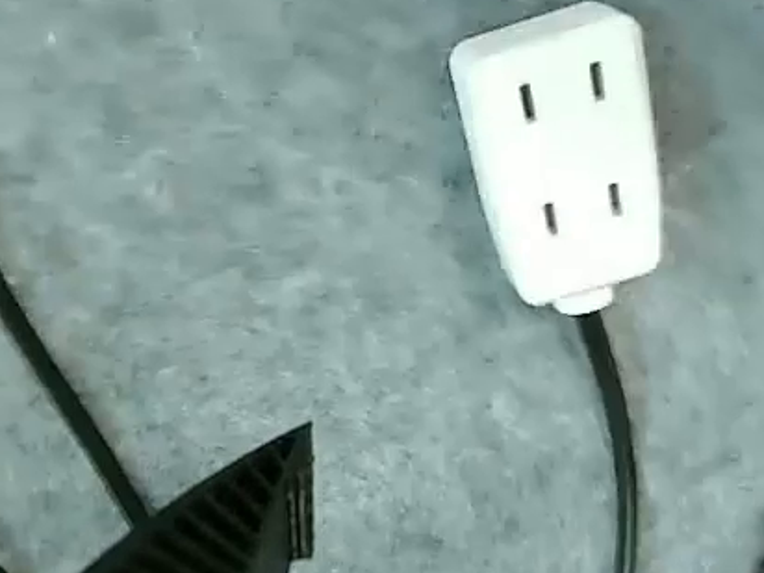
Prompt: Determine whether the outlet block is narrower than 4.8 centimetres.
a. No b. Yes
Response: b

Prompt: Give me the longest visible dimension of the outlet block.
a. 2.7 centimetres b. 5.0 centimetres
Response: b

